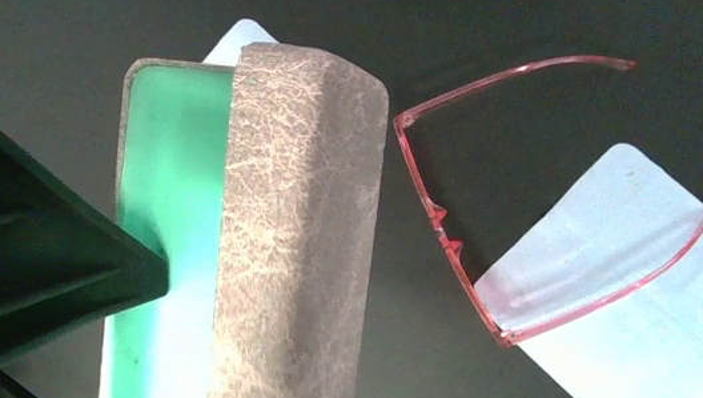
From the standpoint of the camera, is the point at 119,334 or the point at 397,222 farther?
the point at 397,222

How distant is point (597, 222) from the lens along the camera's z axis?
1.189 ft

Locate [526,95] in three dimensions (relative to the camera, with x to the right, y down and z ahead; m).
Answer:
(0.108, -0.065, 0.373)

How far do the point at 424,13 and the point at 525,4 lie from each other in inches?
2.46

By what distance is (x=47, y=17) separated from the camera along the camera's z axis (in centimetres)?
40.9

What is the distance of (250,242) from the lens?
108mm

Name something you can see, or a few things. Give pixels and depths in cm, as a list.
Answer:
- pale cloth (626,338): 35.6 cm
- open green-lined case (285,285): 10.8 cm
- sunglasses (440,214): 35.3 cm

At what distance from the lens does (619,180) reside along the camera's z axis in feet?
1.191

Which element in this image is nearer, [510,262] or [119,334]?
[119,334]

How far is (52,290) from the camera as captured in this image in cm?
14.2

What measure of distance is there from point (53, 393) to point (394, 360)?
0.792 ft

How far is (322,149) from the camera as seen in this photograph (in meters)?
0.109

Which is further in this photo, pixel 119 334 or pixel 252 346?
pixel 119 334

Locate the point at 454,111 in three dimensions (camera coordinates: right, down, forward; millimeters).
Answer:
(64, -56, 376)

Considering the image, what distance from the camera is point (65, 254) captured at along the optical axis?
0.486ft

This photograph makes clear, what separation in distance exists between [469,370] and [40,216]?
28.8 centimetres

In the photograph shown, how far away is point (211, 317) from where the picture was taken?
0.186 m

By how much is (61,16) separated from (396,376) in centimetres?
34.9
